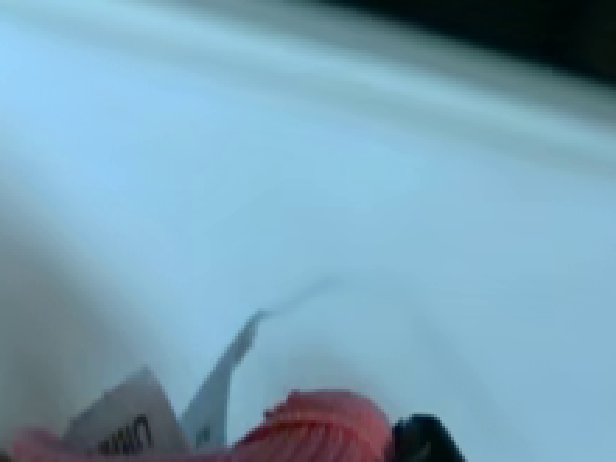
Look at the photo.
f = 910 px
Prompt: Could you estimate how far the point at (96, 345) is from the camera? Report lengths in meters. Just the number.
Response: 0.594

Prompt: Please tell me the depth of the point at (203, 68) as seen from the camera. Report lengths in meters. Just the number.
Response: 0.451

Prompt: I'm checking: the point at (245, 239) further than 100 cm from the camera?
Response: No

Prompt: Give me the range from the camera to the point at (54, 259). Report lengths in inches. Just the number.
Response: 21.0

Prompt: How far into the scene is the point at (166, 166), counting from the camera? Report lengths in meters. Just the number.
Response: 0.493

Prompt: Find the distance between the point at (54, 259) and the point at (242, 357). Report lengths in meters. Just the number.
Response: 0.152

